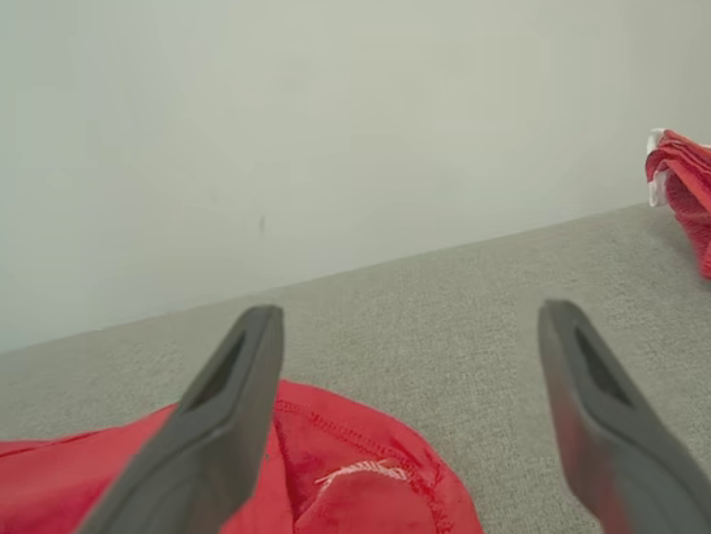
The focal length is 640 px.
I'd like the distance from the camera to the point at (x=129, y=248). [centimetres] Roughly is fine.
about 64cm
depth from camera for the point at (x=461, y=33)
[centimetres] Roughly is fine.
about 55cm
How far does the camera sit from the point at (x=652, y=4) (centimetres)? Roughly is fine.
about 53cm
Say the depth of the point at (x=393, y=111). [centimetres] Roughly is fine.
about 58cm
what's the real distance the point at (x=646, y=64) to the point at (x=129, y=248)
[centimetres] Roughly is fine.
about 51cm
What depth does the camera see the point at (x=312, y=102) at (centimetres)? Roughly is fine.
about 58cm
The point at (x=646, y=64) is how far from the camera (centimetres)? Roughly is fine.
about 54cm
The point at (x=564, y=119) is how far from the camera (centimetres)? Roughly is fine.
about 57cm
